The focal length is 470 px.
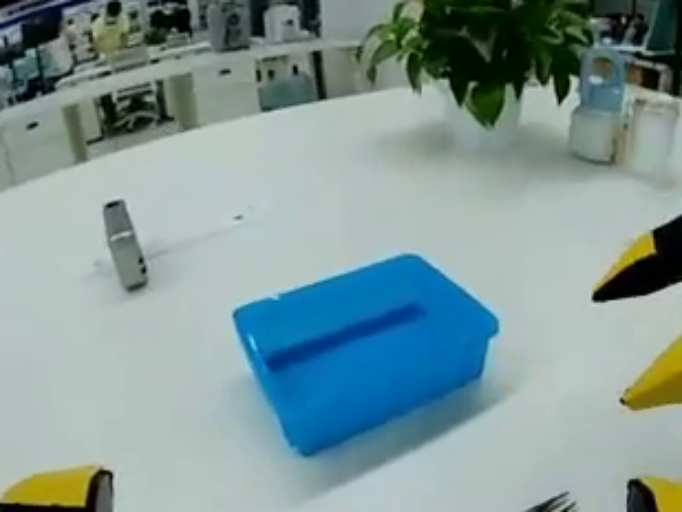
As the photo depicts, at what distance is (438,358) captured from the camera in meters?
0.300

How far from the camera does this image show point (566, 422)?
292mm

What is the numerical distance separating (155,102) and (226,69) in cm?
238.2

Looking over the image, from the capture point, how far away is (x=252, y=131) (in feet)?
3.234

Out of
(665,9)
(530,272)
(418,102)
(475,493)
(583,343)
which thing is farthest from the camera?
(665,9)

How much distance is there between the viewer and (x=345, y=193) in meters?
0.659

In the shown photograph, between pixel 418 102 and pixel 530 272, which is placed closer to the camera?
pixel 530 272

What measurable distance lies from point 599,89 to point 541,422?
2.024 ft

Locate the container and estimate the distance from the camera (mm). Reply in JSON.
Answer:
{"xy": [367, 347], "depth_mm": 380}

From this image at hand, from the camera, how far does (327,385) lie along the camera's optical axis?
34.8cm

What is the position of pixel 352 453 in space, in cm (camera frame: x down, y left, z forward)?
(13.3, -0.6, 29.4)

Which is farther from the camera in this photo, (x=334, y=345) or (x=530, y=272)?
(x=530, y=272)

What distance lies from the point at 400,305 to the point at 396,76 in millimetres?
2706

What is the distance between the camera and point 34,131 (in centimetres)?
205.0

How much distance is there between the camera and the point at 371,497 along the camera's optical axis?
0.264 m

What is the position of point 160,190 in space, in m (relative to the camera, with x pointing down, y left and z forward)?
(-0.108, 0.305, 0.735)

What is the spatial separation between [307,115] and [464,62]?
1.543ft

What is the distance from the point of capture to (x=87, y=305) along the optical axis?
46.4 cm
